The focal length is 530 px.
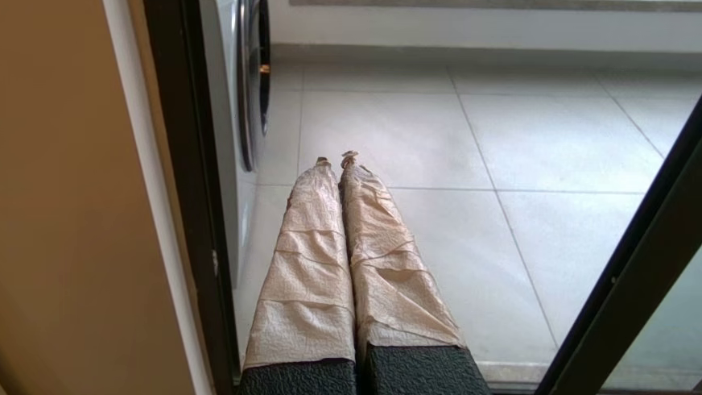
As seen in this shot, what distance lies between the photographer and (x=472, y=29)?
85.33 inches

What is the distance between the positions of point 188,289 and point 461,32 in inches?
70.41

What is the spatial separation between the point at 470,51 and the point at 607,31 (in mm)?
517

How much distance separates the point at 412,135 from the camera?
6.368 ft

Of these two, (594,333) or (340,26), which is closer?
(594,333)

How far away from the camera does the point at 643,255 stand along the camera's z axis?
2.549 feet

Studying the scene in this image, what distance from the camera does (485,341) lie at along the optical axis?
127.6cm

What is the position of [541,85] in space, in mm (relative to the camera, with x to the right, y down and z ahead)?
(748, -446, 2167)

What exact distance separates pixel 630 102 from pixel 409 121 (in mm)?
819

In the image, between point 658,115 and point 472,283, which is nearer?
point 472,283

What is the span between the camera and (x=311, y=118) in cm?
201.4

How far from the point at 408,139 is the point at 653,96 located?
0.961m

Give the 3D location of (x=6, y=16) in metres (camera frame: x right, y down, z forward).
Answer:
(-0.292, -0.154, 0.410)

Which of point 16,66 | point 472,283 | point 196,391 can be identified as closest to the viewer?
point 16,66

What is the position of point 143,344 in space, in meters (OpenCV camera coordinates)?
(-0.294, 0.209, 0.706)

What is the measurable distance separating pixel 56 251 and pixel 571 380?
2.900 feet

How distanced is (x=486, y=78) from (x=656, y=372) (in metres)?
1.438

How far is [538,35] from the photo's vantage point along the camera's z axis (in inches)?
86.31

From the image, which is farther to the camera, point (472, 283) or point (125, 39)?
point (472, 283)

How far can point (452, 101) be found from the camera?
6.919ft

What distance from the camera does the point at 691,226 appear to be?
0.744m

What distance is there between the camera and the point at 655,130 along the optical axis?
193.1 centimetres

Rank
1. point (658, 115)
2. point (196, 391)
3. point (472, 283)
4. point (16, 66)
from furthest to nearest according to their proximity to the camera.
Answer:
point (658, 115) → point (472, 283) → point (196, 391) → point (16, 66)
